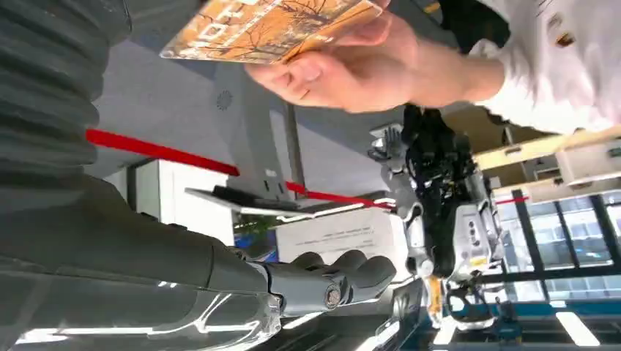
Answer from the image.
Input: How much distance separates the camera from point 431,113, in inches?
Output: 79.3
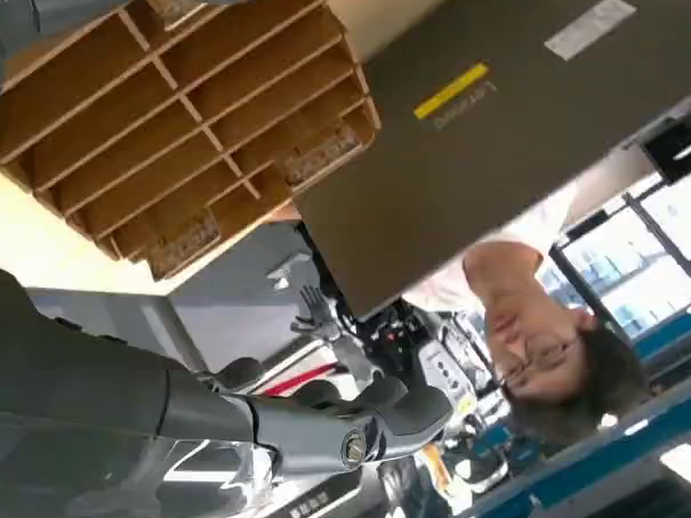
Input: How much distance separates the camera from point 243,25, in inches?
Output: 10.8
